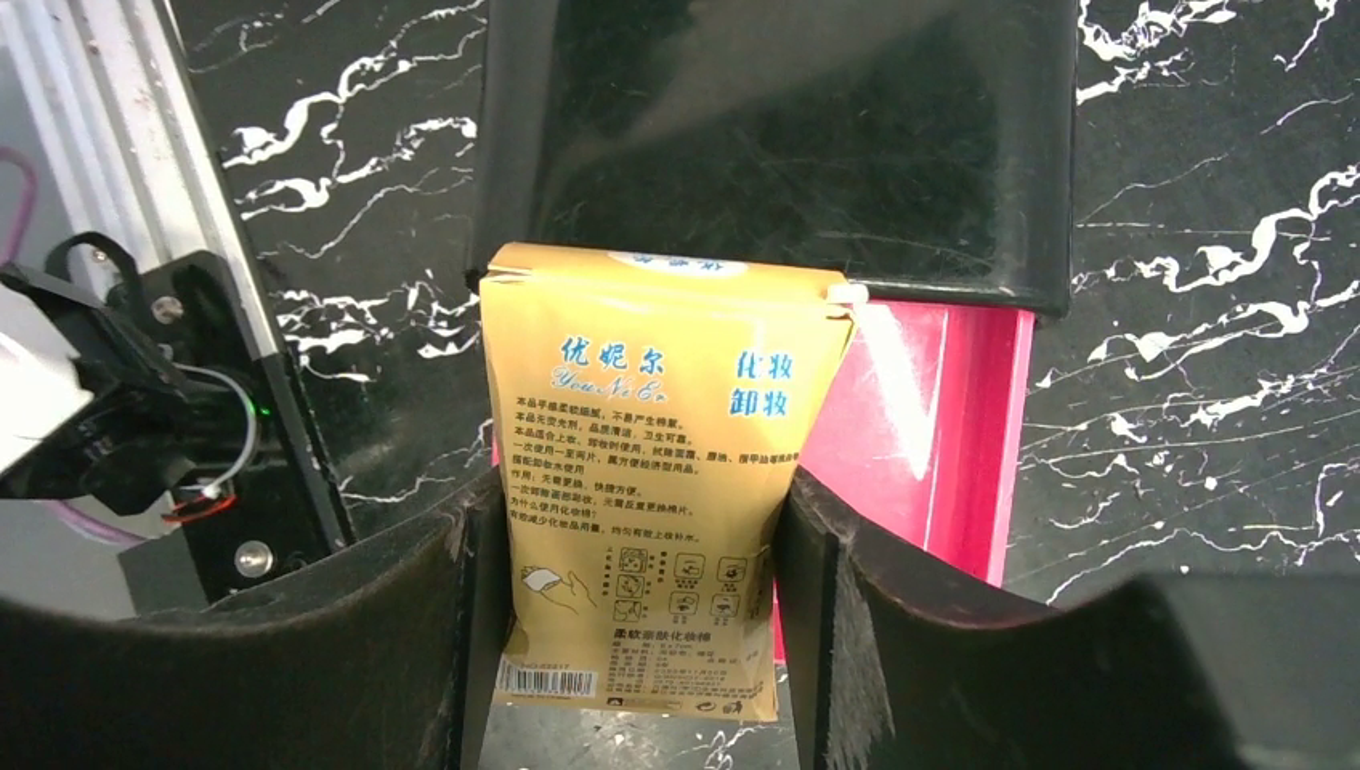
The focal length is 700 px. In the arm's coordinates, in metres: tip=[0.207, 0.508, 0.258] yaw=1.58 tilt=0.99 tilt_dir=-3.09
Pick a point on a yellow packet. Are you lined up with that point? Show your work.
Yellow packet: pixel (642, 385)
Where the gripper would land if lowered straight down: (644, 474)
Gap right in the image ≈ 0.004 m
Gap up in the image ≈ 0.014 m
Image right, in the arm's axes = (cos(yaw), sin(yaw)) = (cos(1.58), sin(1.58)) = (-0.009, 1.000)
Image up, in the arm's axes = (-sin(yaw), cos(yaw)) = (-1.000, -0.009)
Move = gap right × image right + gap up × image up = 0.004 × (-0.009, 1.000) + 0.014 × (-1.000, -0.009) = (-0.014, 0.004) m
New position = tip + move = (0.207, 0.508) + (-0.014, 0.004) = (0.193, 0.512) m
Length of the move = √((-0.014)² + 0.004²) = 0.015 m
Lined up (within 0.02 m)? 0.015 < 0.02, so yes
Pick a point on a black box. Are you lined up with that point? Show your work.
Black box: pixel (770, 145)
Where the gripper would land if lowered straight down: (644, 474)
Gap right in the image ≈ 0.032 m
Gap up in the image ≈ 0.096 m
Image right, in the arm's axes = (cos(yaw), sin(yaw)) = (cos(1.58), sin(1.58)) = (-0.009, 1.000)
Image up, in the arm's axes = (-sin(yaw), cos(yaw)) = (-1.000, -0.009)
Move = gap right × image right + gap up × image up = 0.032 × (-0.009, 1.000) + 0.096 × (-1.000, -0.009) = (-0.096, 0.031) m
New position = tip + move = (0.207, 0.508) + (-0.096, 0.031) = (0.111, 0.539) m
Length of the move = √((-0.096)² + 0.031²) = 0.101 m
Lined up (within 0.02 m)? 0.101 ≥ 0.02, so no
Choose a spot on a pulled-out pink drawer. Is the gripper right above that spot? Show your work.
Pulled-out pink drawer: pixel (940, 433)
Where the gripper would land if lowered straight down: (644, 474)
Gap right in the image ≈ 0.094 m
Gap up in the image ≈ 0.014 m
Image right, in the arm's axes = (cos(yaw), sin(yaw)) = (cos(1.58), sin(1.58)) = (-0.009, 1.000)
Image up, in the arm's axes = (-sin(yaw), cos(yaw)) = (-1.000, -0.009)
Move = gap right × image right + gap up × image up = 0.094 × (-0.009, 1.000) + 0.014 × (-1.000, -0.009) = (-0.015, 0.094) m
New position = tip + move = (0.207, 0.508) + (-0.015, 0.094) = (0.192, 0.602) m
Length of the move = √((-0.015)² + 0.094²) = 0.095 m
Lined up (within 0.02 m)? 0.095 ≥ 0.02, so no
